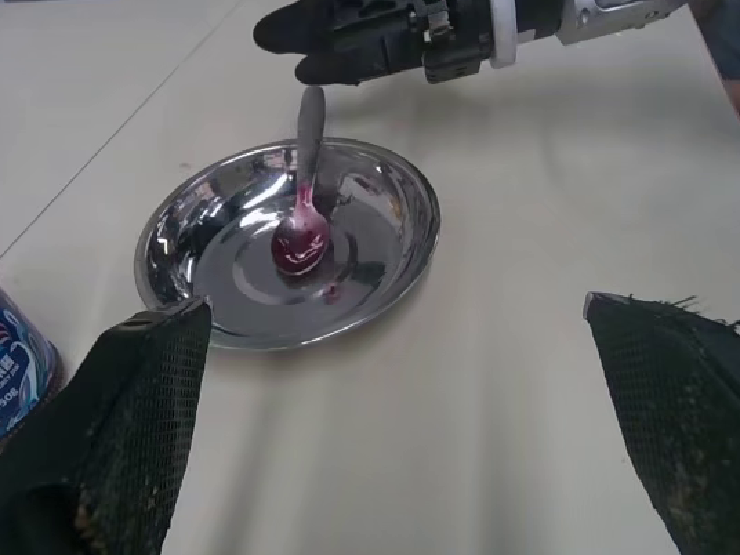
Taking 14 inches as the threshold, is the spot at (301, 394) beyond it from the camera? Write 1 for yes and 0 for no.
0
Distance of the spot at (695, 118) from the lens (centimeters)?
About 31.5 centimeters.
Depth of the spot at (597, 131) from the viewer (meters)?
About 0.315 meters.
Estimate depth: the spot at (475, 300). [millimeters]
About 237 millimeters.
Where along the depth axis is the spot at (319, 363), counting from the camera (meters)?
About 0.224 meters.
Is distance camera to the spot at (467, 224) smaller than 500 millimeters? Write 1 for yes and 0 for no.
1
